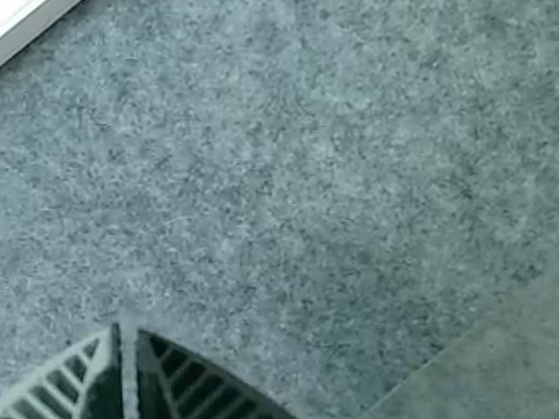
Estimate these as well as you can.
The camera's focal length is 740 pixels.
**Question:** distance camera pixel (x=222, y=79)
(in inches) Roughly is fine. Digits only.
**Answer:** 9

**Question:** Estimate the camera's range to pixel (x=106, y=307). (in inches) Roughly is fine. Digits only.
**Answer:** 9

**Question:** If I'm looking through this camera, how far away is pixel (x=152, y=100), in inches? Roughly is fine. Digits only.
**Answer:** 9

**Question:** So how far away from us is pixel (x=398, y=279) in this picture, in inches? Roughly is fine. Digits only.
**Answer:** 10

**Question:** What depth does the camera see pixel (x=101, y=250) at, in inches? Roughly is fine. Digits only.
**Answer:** 9

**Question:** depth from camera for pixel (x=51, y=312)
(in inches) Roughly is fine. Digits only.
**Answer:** 9

